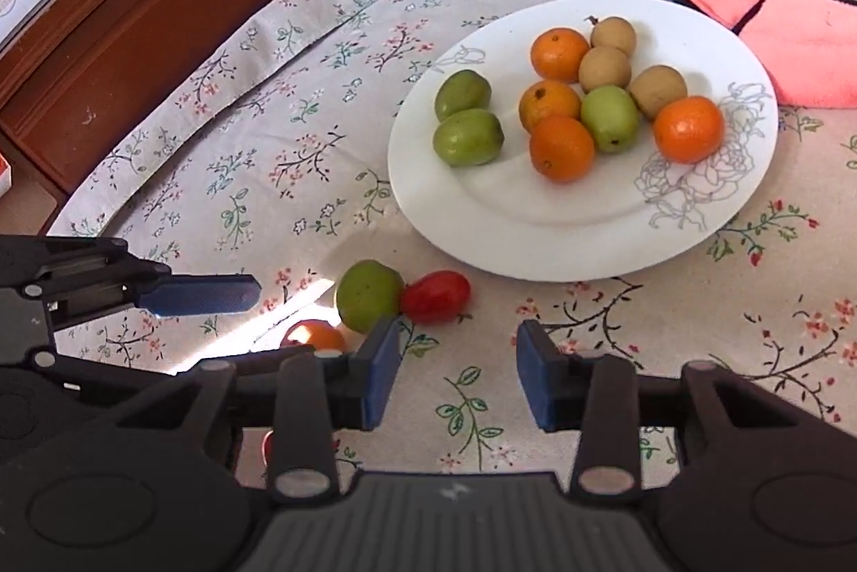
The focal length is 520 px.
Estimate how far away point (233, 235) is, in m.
0.306
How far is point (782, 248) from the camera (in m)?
0.188
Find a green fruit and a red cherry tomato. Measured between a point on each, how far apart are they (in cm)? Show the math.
Green fruit: pixel (369, 289), depth ~ 21.9 cm
Red cherry tomato: pixel (439, 295), depth ~ 21.3 cm
Gap in the image plane ~ 3.0 cm
Depth gap = 21.9 - 21.3 = 0.6 cm
Distance = sqrt(gap in the image plane**2 + depth gap**2) = sqrt(3.0**2 + 0.6**2) = 3.1 cm
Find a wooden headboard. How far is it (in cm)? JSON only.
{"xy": [138, 19], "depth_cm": 35.1}
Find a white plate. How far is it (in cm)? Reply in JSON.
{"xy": [635, 210], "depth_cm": 21.4}
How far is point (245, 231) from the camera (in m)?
0.304
